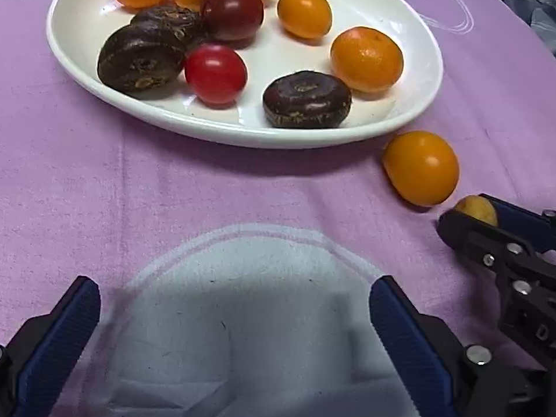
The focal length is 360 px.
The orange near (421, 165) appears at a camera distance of 5.8 inches.
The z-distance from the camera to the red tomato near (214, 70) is 6.3 inches.
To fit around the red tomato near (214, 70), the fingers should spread 1.1 inches.
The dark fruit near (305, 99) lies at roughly 6.0 inches from the camera.
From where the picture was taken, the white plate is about 8.1 inches away.
